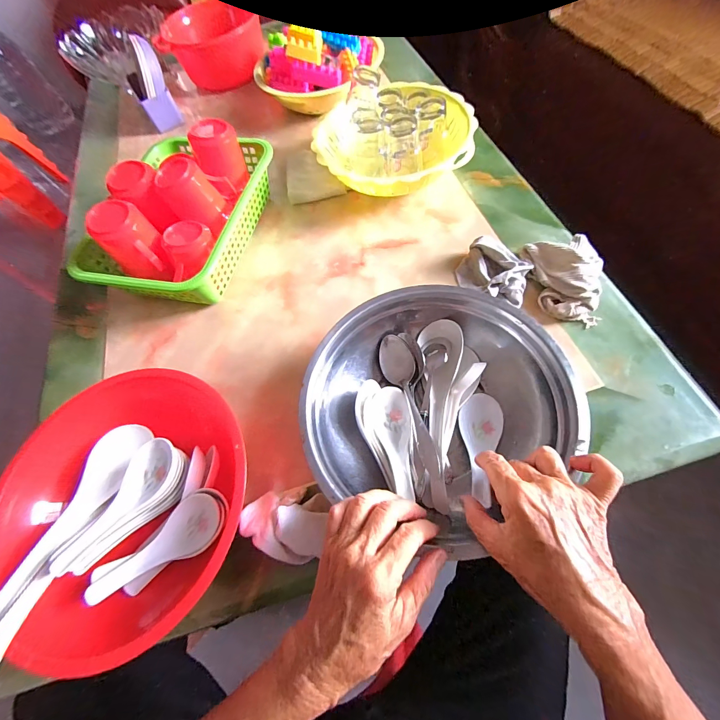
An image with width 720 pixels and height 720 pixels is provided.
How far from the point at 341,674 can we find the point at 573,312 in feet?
1.365

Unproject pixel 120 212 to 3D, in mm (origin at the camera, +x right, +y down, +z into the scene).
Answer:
(-301, -185, 410)

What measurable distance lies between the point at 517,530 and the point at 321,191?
21.82 inches

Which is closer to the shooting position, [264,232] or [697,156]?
[264,232]

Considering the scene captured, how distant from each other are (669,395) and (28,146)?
91.46 inches

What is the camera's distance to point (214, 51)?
725 mm

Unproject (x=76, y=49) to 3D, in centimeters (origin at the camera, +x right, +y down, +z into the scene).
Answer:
(-65.0, -71.2, 74.9)

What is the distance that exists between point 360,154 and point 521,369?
46.5 cm

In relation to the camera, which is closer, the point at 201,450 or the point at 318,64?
the point at 201,450

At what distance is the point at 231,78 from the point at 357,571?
1019mm

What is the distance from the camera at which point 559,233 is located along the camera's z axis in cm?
46.5

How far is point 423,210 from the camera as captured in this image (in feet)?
1.681

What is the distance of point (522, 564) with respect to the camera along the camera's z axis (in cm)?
21.9

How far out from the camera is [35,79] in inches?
68.29

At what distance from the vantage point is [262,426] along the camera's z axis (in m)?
0.399

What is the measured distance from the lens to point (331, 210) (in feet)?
1.818

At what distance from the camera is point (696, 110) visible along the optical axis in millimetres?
628

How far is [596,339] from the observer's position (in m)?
0.394

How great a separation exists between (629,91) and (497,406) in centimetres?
87.2

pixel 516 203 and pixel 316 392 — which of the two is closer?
pixel 316 392

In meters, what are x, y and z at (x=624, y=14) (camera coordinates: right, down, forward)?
(0.628, -0.821, 0.775)

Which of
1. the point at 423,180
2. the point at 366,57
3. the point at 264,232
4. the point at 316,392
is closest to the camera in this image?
the point at 316,392

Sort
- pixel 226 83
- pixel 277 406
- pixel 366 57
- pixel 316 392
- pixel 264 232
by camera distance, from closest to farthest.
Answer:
1. pixel 316 392
2. pixel 277 406
3. pixel 264 232
4. pixel 366 57
5. pixel 226 83
